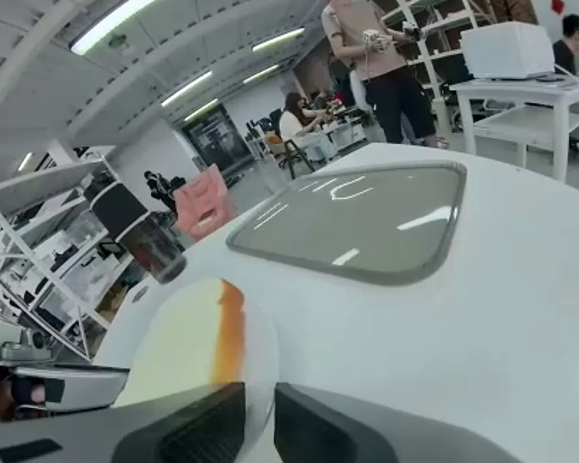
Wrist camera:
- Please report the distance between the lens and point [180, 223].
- ~2128 mm
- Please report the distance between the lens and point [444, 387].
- ~96 mm
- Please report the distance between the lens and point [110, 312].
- ~1423 mm
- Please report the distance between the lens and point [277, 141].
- ~3020 mm
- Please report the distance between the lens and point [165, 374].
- ~102 mm
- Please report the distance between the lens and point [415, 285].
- ~169 mm
